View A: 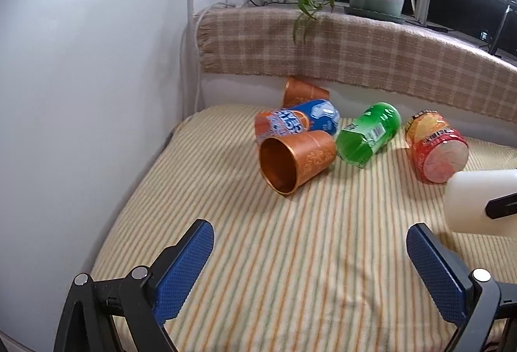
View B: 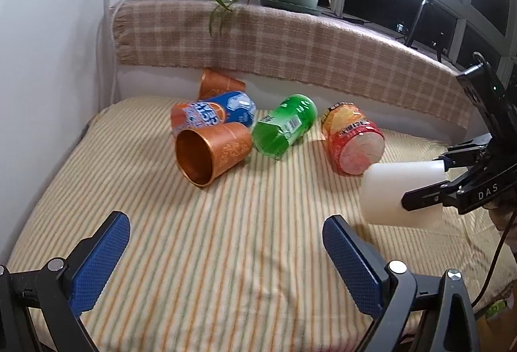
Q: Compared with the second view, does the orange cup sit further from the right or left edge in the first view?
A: left
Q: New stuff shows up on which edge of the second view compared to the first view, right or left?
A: right
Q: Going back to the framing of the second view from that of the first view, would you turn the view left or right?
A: right
